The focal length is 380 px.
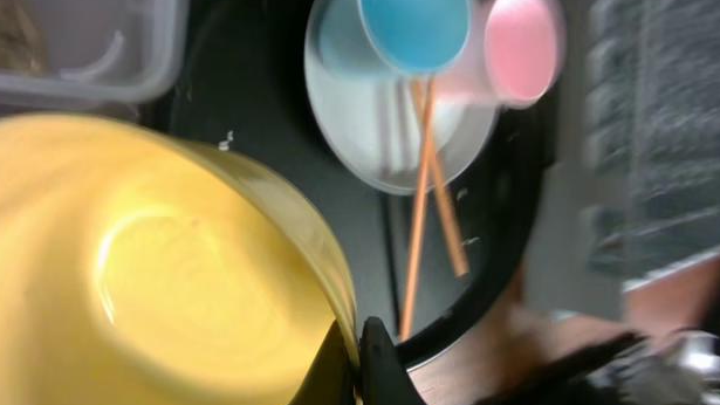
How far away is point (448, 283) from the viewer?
0.37 meters

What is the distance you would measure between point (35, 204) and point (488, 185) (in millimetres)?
351

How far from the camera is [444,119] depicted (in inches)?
13.44

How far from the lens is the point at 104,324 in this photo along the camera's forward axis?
0.437 feet

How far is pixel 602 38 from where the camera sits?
34.8 centimetres

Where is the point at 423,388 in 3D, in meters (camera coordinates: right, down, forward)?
(0.062, 0.182, 0.370)

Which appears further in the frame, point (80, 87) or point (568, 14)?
point (568, 14)

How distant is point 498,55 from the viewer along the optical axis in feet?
0.83

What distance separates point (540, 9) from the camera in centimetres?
26.5

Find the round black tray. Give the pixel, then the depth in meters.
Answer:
(500,267), 0.396 meters

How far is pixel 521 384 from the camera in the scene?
0.45 meters

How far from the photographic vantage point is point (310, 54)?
0.842 feet

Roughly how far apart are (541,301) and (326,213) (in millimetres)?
274

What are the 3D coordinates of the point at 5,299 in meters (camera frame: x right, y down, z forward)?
(-0.108, 0.029, 0.115)

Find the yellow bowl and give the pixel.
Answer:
(150, 261)

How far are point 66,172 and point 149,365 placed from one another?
0.241 ft

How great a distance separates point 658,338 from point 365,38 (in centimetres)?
72.1

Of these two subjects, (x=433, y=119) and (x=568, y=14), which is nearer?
(x=433, y=119)

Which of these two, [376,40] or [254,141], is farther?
[254,141]
